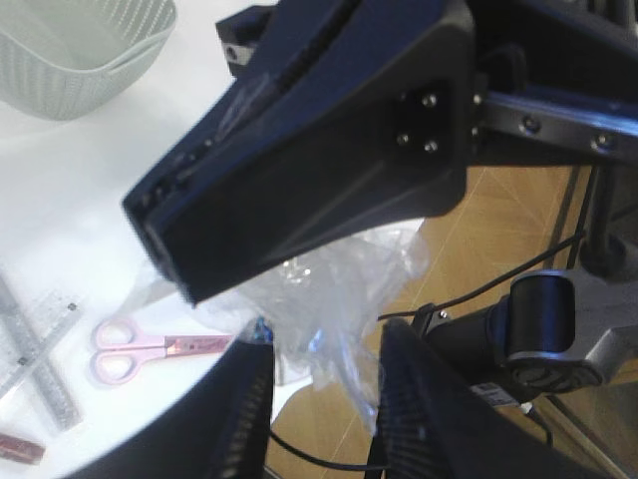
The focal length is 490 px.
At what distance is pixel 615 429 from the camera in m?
2.065

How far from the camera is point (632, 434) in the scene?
2.114 meters

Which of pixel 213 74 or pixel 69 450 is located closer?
pixel 69 450

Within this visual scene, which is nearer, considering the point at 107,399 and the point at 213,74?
the point at 107,399

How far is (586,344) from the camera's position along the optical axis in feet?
1.284

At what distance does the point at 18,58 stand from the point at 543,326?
0.472m

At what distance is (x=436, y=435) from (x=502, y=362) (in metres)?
0.396

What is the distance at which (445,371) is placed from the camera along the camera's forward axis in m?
0.092

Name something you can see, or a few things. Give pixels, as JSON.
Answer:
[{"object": "plastic sheet", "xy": [333, 290]}]

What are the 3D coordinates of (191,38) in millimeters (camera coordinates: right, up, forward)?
(-150, 217, 578)

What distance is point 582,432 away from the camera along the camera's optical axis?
195.6 centimetres

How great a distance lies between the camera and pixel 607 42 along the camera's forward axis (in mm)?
111

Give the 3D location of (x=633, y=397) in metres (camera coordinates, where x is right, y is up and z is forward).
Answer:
(1.410, -0.781, 2.220)

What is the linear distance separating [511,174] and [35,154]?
2.050m

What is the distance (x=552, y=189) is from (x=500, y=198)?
413 mm

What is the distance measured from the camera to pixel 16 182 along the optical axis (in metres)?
0.414

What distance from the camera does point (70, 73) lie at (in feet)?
1.243

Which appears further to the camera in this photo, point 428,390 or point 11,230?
point 11,230
